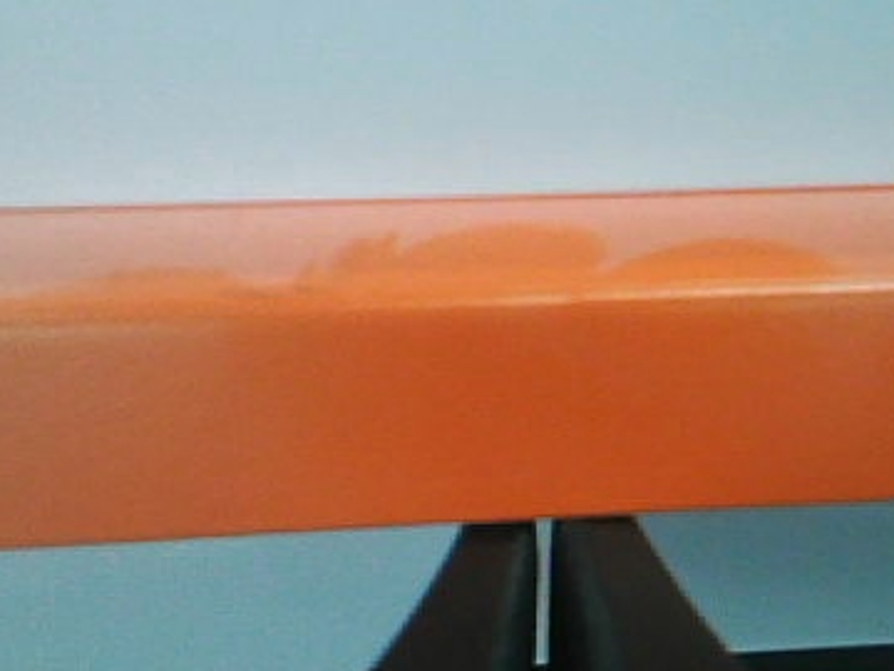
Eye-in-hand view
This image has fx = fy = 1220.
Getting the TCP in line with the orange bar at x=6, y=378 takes 4.5 cm to the left and 2.6 cm up.
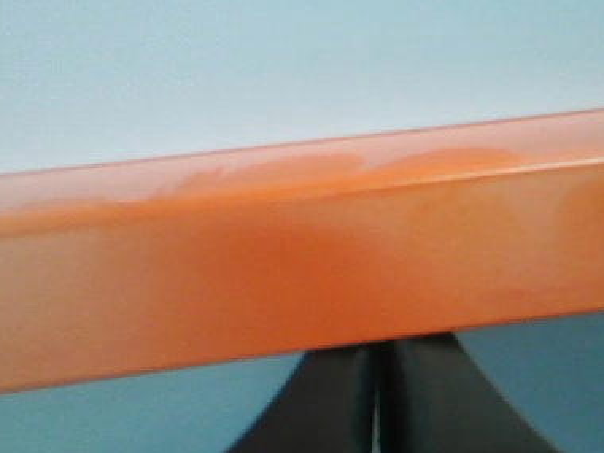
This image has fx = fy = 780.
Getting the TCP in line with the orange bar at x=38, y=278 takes 4.1 cm to the left and 2.1 cm up.
